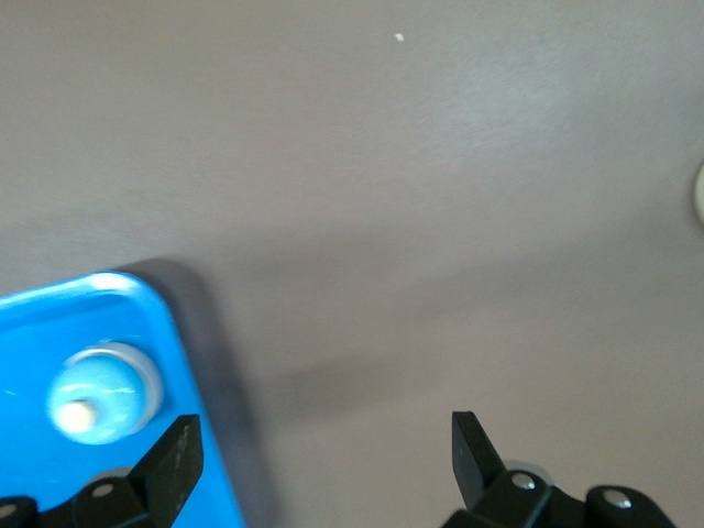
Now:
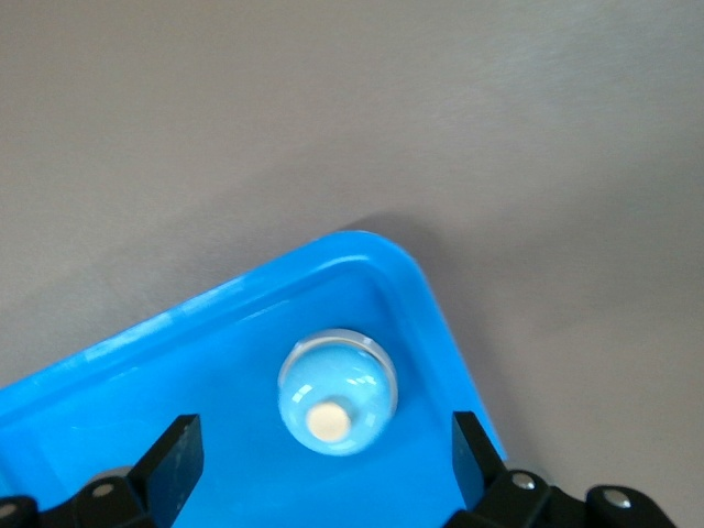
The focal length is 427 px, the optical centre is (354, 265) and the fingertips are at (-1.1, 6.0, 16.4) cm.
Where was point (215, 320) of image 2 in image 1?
out of view
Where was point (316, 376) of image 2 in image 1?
[77, 380]
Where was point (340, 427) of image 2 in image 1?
[84, 423]
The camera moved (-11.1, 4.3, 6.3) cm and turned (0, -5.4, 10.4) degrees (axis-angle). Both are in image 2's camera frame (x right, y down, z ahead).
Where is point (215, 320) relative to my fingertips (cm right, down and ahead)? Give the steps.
Same point in image 1: out of view, so can't triangulate
Estimated depth ≈ 21.3 cm
Right of the camera = (x - centre x) * depth / focal length = (215 - 354) * 21.3 / 427 = -6.9 cm
Down from the camera = (y - centre y) * depth / focal length = (320 - 265) * 21.3 / 427 = 2.7 cm
From the fingertips = (right, down, depth) - fingertips = (-6.9, 2.7, 21.3) - (-1.1, 6.0, 16.4) = (-5.8, -3.3, 4.9) cm
Between the fingers? no
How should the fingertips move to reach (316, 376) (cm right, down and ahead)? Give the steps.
Same point in image 1: (77, 380)
Lens distortion: small
With the camera's turn undone = (77, 380) rotated by (0, 5.4, -10.4) degrees = (154, 416)
Parallax in x = 154 - 316 = -162 px
Pixels from centre = 154 - 354 = -200 px
Depth = (focal length * move right - pixels from centre * move ahead) / parallax = (427 * (-11.1) - (-200) * 6.3) / (-162) = (-4739.7 - (-1260)) / (-162) = -3479.7 / (-162) = 21.5 cm
Right of the camera = (x - centre x) * depth / focal length = (316 - 354) * 21.5 / 427 = -1.9 cm
Down from the camera = (y - centre y) * depth / focal length = (376 - 265) * 21.5 / 427 = 5.6 cm
From the fingertips = (right, down, depth) - fingertips = (-1.9, 5.6, 21.5) - (-1.1, 6.0, 16.4) = (-0.8, -0.4, 5.1) cm
Between the fingers? no
